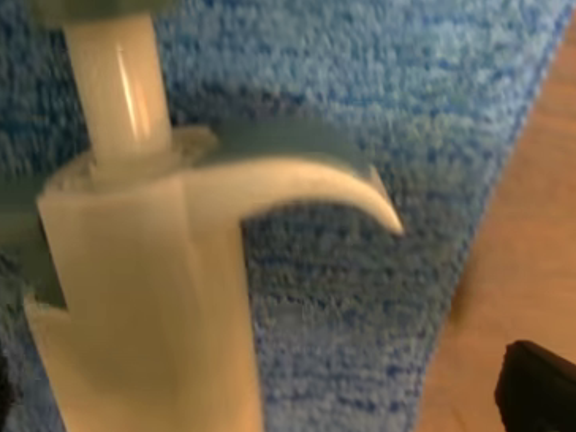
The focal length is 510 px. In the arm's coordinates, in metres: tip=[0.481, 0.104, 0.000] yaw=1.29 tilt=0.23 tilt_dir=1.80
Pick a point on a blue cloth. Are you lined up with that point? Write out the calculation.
Blue cloth: at (369, 18)
Spot straight below the gripper: (241, 375)
Gap right in the image ≈ 0.018 m
Gap up in the image ≈ 0.064 m
Image right, in the arm's axes = (cos(yaw), sin(yaw)) = (cos(1.29), sin(1.29)) = (0.277, 0.961)
Image up, in the arm's axes = (-sin(yaw), cos(yaw)) = (-0.961, 0.277)
Move = gap right × image right + gap up × image up = 0.018 × (0.277, 0.961) + 0.064 × (-0.961, 0.277) = (-0.057, 0.035) m
Target = tip + move = (0.481, 0.104) + (-0.057, 0.035) = (0.424, 0.139) m
Distance to move = √((-0.057)² + 0.035²) = 0.067 m
Lined up (within 0.02 m)? 0.067 ≥ 0.02, so no
